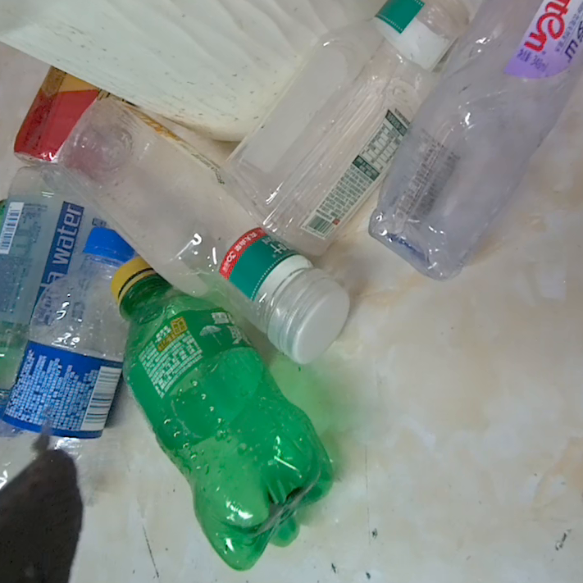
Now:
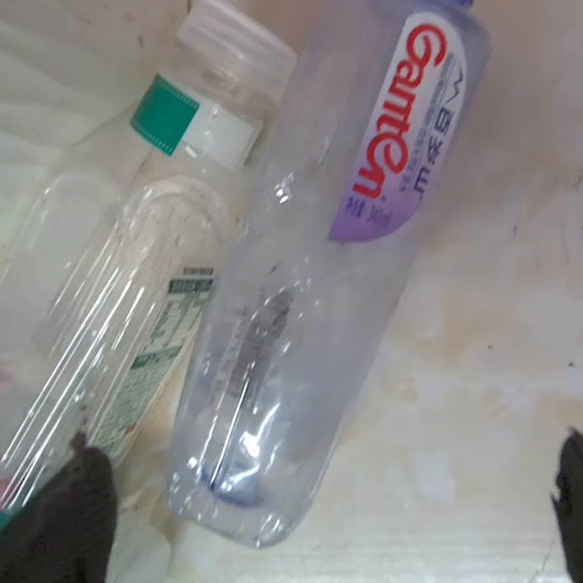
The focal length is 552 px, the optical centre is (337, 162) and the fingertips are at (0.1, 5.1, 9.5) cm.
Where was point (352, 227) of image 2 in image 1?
[520, 67]
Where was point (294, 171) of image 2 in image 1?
[483, 38]
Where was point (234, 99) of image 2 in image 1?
[445, 7]
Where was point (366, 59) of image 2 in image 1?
out of view
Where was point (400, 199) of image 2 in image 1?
[554, 56]
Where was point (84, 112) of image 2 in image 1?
[346, 9]
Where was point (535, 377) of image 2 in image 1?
out of view
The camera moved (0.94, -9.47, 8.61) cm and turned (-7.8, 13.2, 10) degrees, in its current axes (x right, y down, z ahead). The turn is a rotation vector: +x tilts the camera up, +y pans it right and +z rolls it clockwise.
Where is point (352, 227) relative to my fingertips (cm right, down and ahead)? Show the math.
Match in image 1: (520, 67)
Lens distortion: small
With the camera's turn undone = (520, 67) rotated by (7.8, -13.2, -10) degrees = (366, -26)
Parallax in y = -26 - 227 = -253 px
Pixels from centre = -26 - 162 = -188 px
Depth = (focal length · move down - pixels from centre · move ahead) / parallax = (552 · (-9.47) - (-188) · 8.61) / (-253) = (-5227.44 - (-1618.68)) / (-253) = -3608.76 / (-253) = 14.3 cm
Right of the camera = (x - centre x) · depth / focal length = (352 - 337) · 14.3 / 552 = 0.4 cm
Down from the camera = (y - centre y) · depth / focal length = (227 - 162) · 14.3 / 552 = 1.7 cm
Offset = (right, down, depth) - fingertips = (0.4, 1.7, 14.3) - (0.1, 5.1, 9.5) = (0.3, -3.4, 4.8) cm
Between the fingers? no
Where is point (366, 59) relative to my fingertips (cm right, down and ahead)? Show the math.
Match in image 1: out of view, so can't triangulate
Estimated depth ≈ 15.7 cm
Right of the camera ≈ 0.8 cm
Down from the camera ≈ -2.7 cm
Offset = (right, down, depth) - fingertips = (0.8, -2.7, 15.7) - (0.1, 5.1, 9.5) = (0.7, -7.8, 6.2) cm
Between the fingers? no
